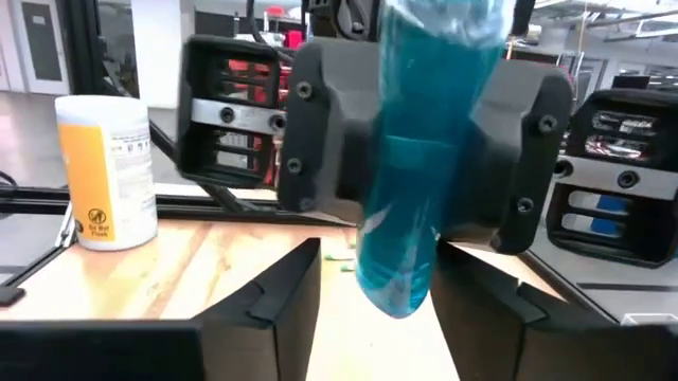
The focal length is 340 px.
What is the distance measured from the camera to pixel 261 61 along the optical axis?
135 mm

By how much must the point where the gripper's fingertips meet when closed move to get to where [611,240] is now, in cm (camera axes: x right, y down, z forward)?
(9.0, 0.0, 1.6)

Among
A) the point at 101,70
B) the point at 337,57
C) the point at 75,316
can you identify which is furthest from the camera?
the point at 101,70

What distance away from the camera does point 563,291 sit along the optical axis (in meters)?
0.492

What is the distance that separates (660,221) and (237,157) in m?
0.162

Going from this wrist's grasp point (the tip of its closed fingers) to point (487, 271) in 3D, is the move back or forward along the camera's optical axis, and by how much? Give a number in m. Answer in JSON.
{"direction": "back", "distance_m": 0.031}

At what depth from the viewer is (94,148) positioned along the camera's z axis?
1.477 feet

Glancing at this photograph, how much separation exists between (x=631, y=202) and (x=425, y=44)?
0.106 meters

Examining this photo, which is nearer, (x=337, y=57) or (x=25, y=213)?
(x=337, y=57)

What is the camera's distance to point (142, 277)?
0.451 m

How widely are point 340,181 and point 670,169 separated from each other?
0.119 metres

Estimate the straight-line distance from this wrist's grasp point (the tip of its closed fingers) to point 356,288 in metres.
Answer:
0.387

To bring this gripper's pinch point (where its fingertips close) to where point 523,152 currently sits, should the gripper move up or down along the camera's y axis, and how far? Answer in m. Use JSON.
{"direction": "up", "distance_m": 0.030}

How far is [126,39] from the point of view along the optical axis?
15.795 feet

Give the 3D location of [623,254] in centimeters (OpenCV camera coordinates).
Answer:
(10.4, 2.3, 12.3)

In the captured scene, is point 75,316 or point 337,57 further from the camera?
point 75,316

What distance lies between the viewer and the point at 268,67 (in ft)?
0.444

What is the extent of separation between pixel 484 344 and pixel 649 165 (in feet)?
0.330

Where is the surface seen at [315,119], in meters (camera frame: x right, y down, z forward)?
(-0.008, -0.023, 0.107)

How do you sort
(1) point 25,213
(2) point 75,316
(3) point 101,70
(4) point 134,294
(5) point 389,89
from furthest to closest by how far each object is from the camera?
(1) point 25,213 > (3) point 101,70 > (4) point 134,294 > (2) point 75,316 > (5) point 389,89

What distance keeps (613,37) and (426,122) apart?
5.819 metres

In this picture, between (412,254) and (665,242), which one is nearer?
(412,254)

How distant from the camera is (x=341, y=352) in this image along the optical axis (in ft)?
1.189

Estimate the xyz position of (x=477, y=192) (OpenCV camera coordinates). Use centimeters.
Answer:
(3.2, 0.0, 8.0)

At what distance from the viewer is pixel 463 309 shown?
80mm

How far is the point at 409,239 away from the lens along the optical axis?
0.284 feet

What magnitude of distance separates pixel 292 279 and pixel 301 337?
1.5cm
